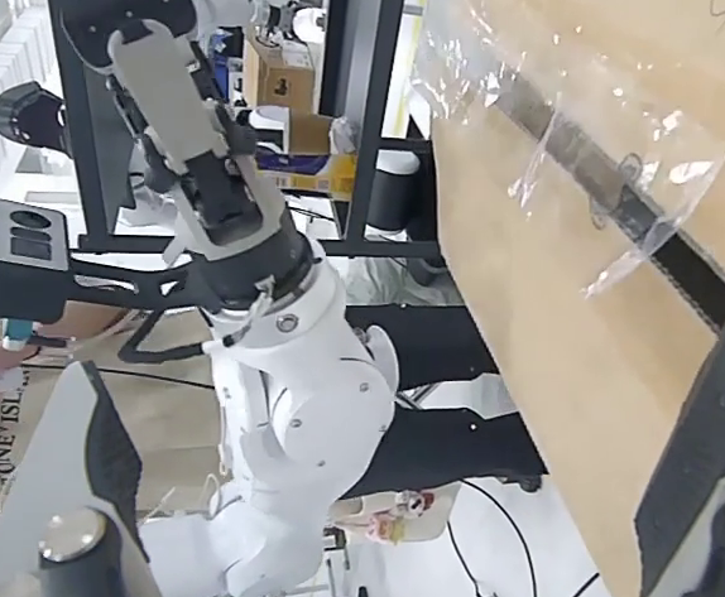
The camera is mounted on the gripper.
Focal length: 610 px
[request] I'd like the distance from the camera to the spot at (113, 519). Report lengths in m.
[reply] About 0.083 m
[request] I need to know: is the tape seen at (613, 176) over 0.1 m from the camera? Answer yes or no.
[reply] Yes
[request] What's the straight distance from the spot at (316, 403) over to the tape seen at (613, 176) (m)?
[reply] About 0.263 m
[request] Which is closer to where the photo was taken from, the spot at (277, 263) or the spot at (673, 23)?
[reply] The spot at (673, 23)
